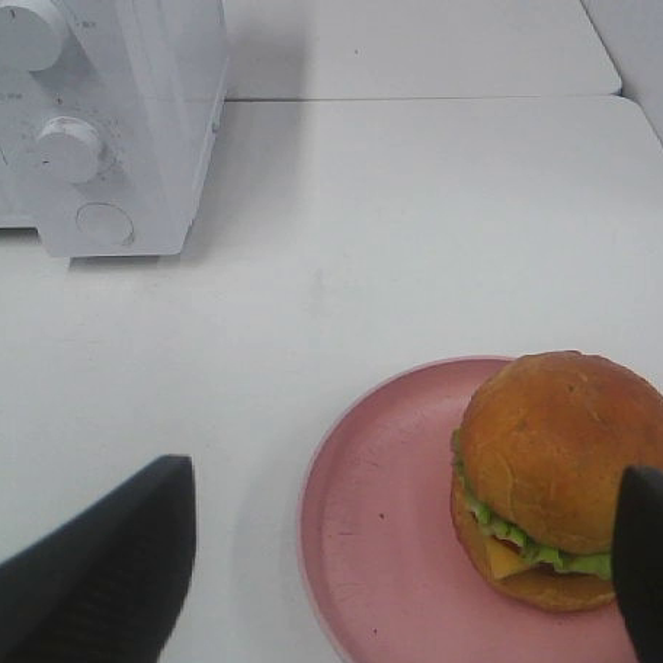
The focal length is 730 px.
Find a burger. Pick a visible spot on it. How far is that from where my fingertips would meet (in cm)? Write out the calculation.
Where the fingertips would meet: pixel (415, 511), depth ≈ 12.0 cm
Burger: pixel (566, 471), depth ≈ 30.1 cm
Ahead = object depth - fingertip depth = 30.1 - 12.0 = 18.1 cm
Right of the fingertips ≈ 6.3 cm
Down from the fingertips ≈ 3.0 cm
Distance = √(ahead² + right² + down²) = √(18.1² + 6.3² + 3.0²) = 19.4 cm
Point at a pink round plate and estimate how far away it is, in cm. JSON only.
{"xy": [386, 553], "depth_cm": 36.9}
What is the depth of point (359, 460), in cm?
40.2
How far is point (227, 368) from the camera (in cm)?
46.2
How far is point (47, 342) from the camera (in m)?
0.48
